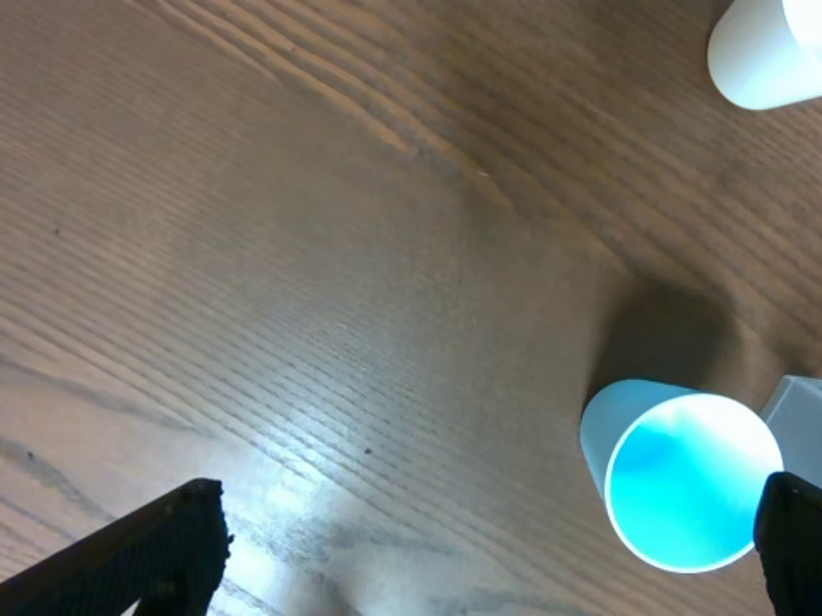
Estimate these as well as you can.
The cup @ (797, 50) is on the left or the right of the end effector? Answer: The answer is right.
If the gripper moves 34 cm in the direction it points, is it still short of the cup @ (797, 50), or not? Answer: no
